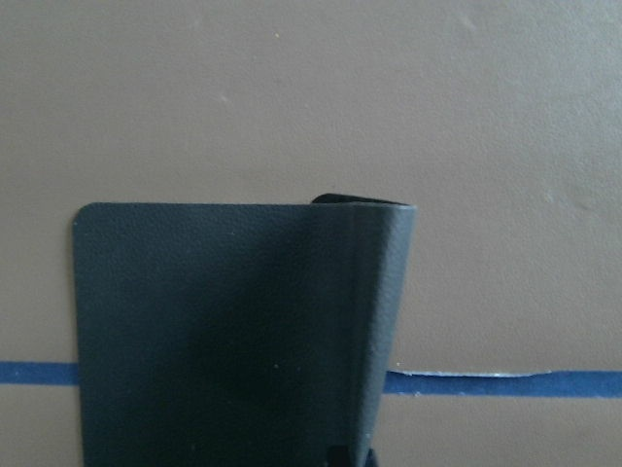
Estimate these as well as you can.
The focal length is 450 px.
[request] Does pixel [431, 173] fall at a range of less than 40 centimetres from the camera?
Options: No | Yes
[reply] Yes
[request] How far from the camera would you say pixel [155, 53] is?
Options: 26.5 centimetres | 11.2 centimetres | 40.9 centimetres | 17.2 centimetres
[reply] 17.2 centimetres
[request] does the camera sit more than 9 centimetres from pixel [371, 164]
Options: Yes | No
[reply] Yes
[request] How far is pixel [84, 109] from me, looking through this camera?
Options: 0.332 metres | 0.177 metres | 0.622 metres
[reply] 0.177 metres
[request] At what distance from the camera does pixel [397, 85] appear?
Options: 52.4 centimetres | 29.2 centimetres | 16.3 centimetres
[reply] 16.3 centimetres
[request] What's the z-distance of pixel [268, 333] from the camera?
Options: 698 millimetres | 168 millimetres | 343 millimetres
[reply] 168 millimetres
